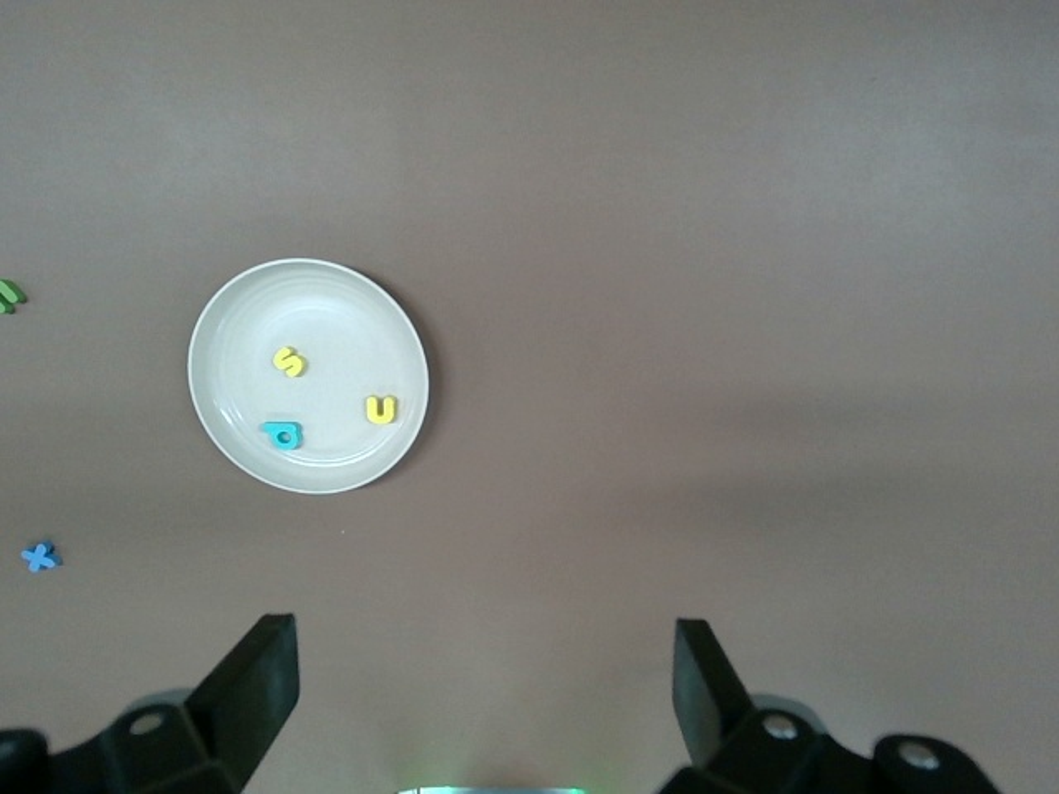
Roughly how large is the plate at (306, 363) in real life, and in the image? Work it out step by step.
True size ≈ 19.7 cm
Opposite edges: (221, 289), (394, 462)
Apparent size = √((394 − 221)² + (462 − 289)²) = 245 px
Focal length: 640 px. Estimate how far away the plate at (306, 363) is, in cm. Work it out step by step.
Depth = focal length × true size ÷ apparent size = 640 × 19.7 ÷ 245 = 51.5 cm
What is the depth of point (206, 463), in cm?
56.9
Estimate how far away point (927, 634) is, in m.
0.61
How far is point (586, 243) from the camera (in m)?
0.53
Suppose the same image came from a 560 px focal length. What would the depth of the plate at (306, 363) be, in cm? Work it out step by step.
Depth = focal length × true size ÷ apparent size = 560 × 19.7 ÷ 245 = 45.0 cm
